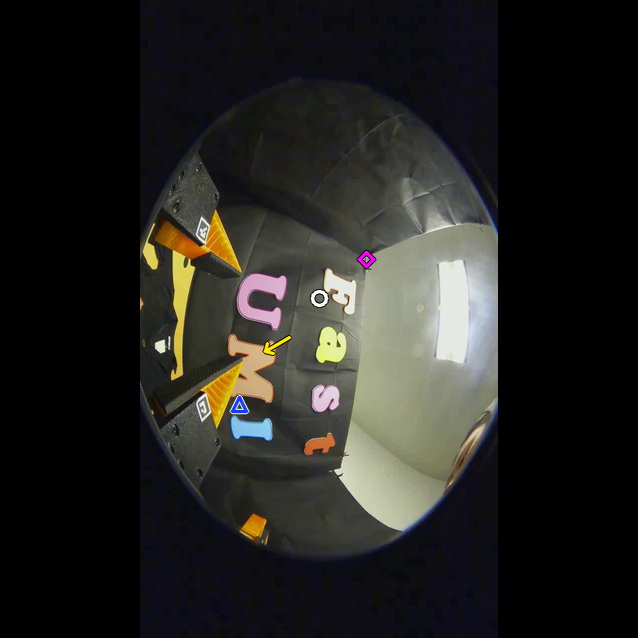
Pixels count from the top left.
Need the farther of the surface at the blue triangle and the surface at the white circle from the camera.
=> The surface at the white circle.
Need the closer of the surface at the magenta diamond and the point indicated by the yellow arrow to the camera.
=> The point indicated by the yellow arrow.
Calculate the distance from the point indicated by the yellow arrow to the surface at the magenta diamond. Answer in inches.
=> Roughly 51.3 in.
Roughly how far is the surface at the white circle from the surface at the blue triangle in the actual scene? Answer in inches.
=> Roughly 31.6 in.
